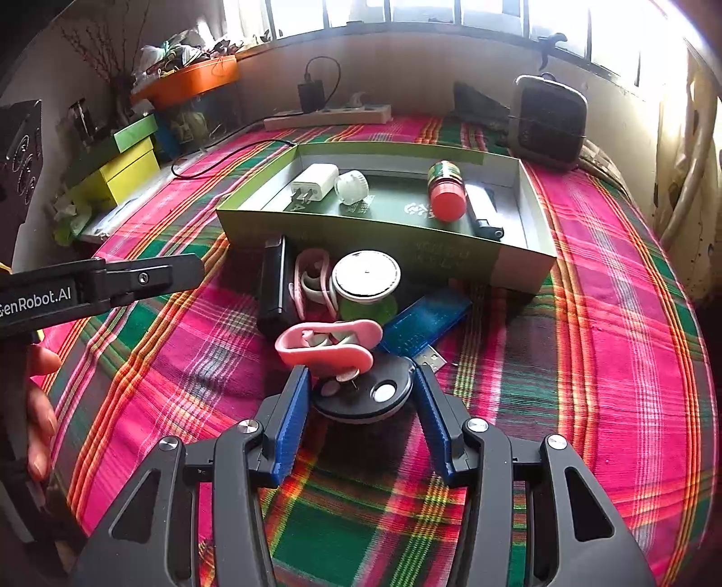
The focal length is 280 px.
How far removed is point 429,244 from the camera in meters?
0.156

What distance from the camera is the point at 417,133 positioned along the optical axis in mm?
377

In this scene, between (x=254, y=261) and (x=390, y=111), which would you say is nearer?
(x=254, y=261)

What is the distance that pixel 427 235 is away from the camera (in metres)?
0.151

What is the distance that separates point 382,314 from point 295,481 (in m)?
0.095

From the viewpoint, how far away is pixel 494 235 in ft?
0.617

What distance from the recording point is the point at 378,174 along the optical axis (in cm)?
26.7

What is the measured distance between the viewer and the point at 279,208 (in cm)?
24.0

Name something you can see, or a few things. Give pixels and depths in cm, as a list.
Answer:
- black round disc [368,397]: 10.7 cm
- black bar [273,284]: 14.5 cm
- white round cap [352,186]: 21.5 cm
- white charger [315,181]: 22.8 cm
- blue USB stick [422,322]: 13.7 cm
- green box lid [361,234]: 16.6 cm

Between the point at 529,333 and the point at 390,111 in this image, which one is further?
the point at 390,111

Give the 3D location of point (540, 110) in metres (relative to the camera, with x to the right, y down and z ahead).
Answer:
(0.245, -0.259, 0.246)

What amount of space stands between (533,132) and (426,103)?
0.268 m

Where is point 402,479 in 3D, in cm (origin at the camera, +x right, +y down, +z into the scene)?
(1.9, 7.6, 10.1)

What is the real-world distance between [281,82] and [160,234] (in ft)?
1.647

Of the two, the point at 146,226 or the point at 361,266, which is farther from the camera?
the point at 146,226

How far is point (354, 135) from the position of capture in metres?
0.363

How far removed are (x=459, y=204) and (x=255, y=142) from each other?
412mm

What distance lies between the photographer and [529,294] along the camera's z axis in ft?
0.517
